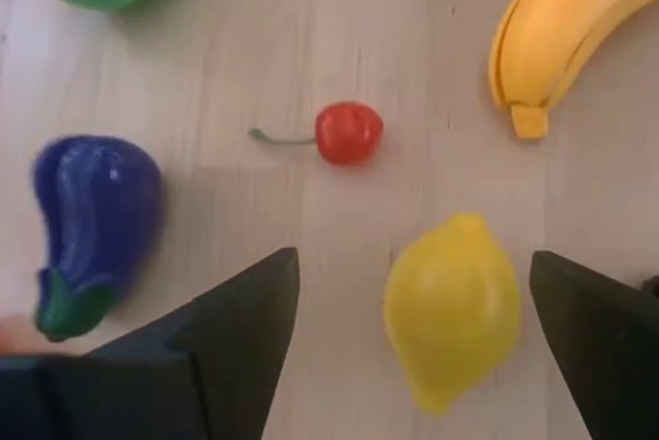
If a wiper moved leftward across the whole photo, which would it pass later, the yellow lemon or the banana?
the yellow lemon
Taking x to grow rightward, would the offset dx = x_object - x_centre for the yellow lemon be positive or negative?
positive
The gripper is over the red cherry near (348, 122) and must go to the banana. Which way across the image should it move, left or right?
right
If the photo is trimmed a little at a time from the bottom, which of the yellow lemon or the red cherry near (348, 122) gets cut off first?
the yellow lemon
